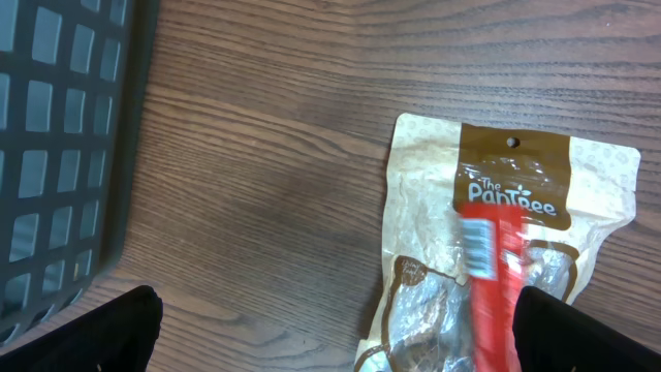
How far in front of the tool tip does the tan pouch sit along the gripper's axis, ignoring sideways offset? 122 mm
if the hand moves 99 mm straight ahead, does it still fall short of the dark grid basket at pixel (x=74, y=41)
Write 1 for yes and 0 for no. 1
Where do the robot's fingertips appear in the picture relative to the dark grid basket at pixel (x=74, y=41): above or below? below
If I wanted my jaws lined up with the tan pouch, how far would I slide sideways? right by 146 mm
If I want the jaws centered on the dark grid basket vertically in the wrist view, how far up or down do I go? up by 63 mm
